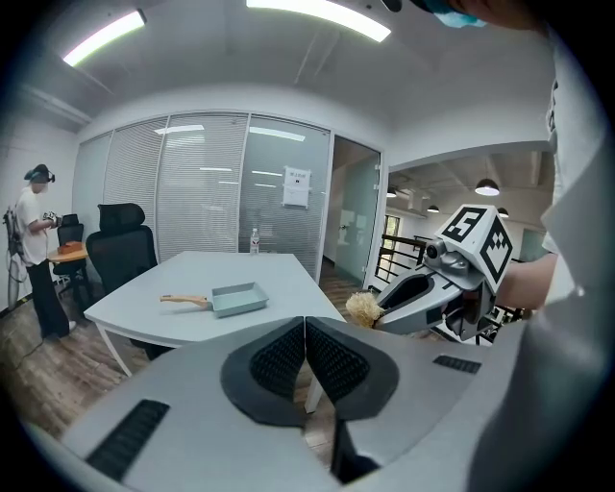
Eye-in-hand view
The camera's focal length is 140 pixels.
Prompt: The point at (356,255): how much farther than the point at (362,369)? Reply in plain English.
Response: That's about 7.0 feet.

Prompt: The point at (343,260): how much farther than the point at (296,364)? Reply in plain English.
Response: That's about 7.5 feet.

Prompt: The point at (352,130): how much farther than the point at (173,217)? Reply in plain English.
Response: That's about 1.2 feet.

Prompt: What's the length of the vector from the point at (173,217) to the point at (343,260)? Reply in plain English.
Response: approx 8.0 feet

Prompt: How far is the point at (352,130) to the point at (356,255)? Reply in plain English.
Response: Roughly 6.0 feet in a straight line.

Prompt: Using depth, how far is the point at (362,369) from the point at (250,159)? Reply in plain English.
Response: Straight line: 5.7 feet.

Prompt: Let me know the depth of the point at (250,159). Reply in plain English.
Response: About 4.5 feet.

